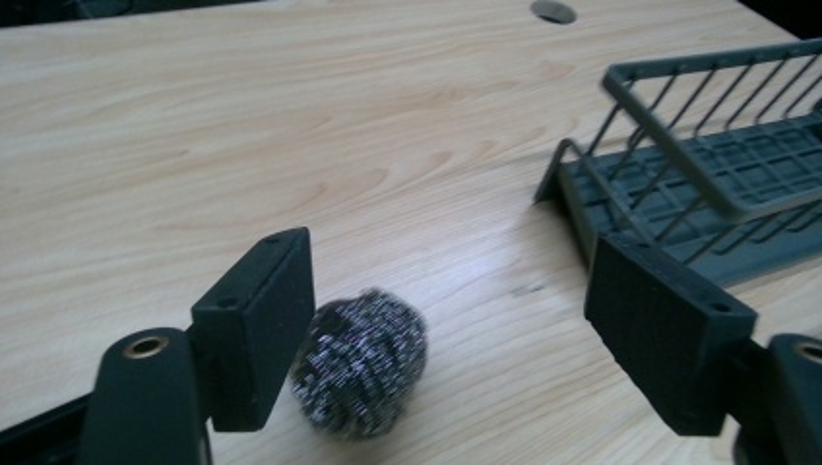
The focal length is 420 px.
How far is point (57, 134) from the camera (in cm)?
27.3
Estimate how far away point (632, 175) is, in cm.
25.1
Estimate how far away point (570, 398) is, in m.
0.210
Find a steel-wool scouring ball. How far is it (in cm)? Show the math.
Position in the image: (359, 365)
Edge pixels: (330, 432), (389, 294)
Span in pixels = √((389 - 330)² + (432 - 294)²) = 150 px
Real span ≈ 6.0 cm
Depth = focal length · real span / span in pixels = 420 · 6.0 / 150 = 16.8 cm
